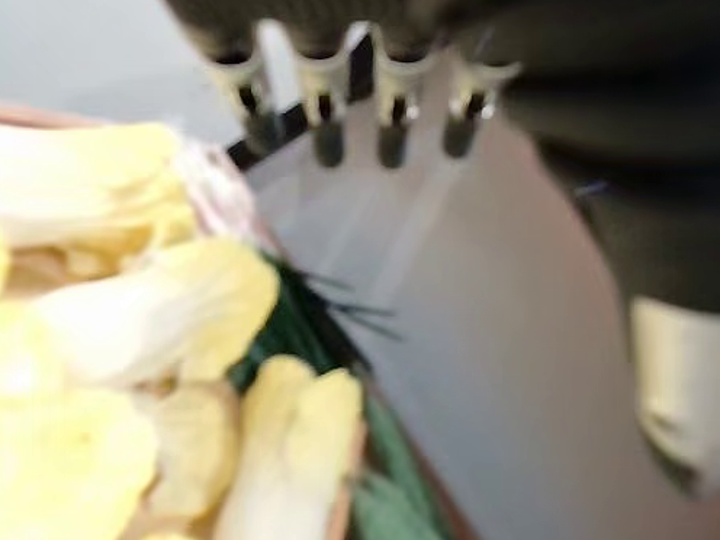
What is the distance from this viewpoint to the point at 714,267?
0.302 feet

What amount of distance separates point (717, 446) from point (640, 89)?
15.4cm

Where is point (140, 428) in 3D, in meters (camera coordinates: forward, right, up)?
(0.166, -0.081, -0.059)

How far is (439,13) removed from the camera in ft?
0.265

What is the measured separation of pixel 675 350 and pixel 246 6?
0.482ft

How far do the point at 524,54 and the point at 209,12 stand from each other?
8.3cm

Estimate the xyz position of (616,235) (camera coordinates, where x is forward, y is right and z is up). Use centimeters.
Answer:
(10.3, 6.1, 0.8)

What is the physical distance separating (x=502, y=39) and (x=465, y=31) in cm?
1.7

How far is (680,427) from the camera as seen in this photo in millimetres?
156

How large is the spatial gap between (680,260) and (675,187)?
0.017 m

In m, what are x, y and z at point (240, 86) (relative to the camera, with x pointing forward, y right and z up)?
(0.154, -0.042, 0.065)

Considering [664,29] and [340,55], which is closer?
[664,29]

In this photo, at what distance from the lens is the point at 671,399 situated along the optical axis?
14.6cm

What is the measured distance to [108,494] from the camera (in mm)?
151

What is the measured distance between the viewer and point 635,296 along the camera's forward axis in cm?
11.7

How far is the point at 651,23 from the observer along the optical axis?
0.055 metres

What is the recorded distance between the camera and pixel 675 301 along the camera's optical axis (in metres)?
0.107

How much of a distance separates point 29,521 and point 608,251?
0.599 ft

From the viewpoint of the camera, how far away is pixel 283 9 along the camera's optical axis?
0.354 ft
